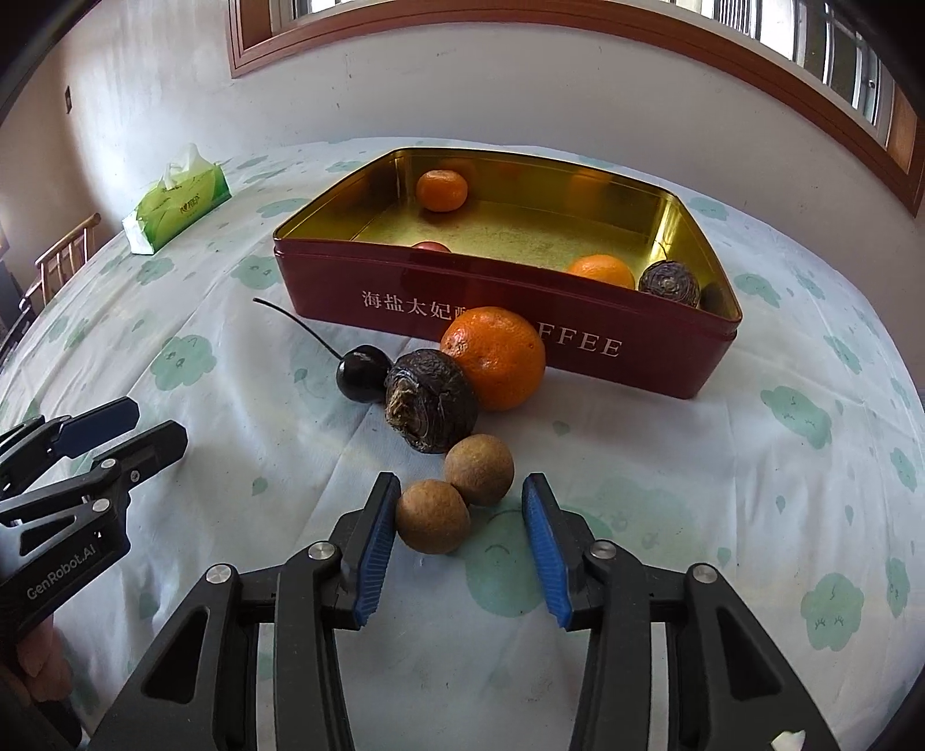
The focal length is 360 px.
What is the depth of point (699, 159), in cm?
39.0
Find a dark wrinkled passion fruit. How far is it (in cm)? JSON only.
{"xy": [432, 405], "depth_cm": 11.6}
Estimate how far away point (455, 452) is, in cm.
11.5
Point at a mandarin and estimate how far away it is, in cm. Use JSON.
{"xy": [499, 353], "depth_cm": 12.7}
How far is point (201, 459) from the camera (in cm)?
13.2
